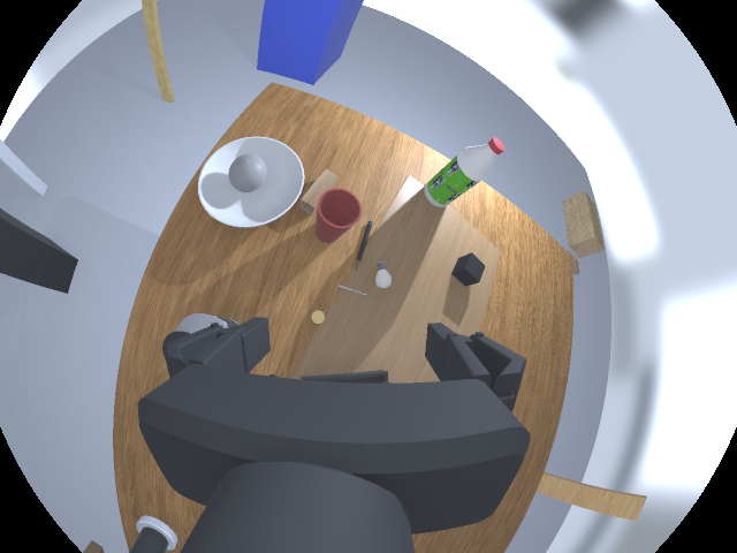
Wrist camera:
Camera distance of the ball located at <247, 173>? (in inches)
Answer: The camera is 13.0 inches from the ball located at <247, 173>.
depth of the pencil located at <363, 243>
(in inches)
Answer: Roughly 17.2 inches.
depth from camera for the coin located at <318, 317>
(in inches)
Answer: 15.3 inches, roughly.
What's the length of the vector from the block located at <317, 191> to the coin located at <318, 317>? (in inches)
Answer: Around 8.4 inches, point to point.
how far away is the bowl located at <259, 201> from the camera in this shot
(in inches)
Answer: 15.4 inches from the camera.
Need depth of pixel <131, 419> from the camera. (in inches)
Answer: The depth is 9.1 inches.
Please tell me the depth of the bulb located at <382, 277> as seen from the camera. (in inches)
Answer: Somewhere near 16.4 inches.
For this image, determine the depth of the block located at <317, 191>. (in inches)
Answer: Looks like 15.9 inches.
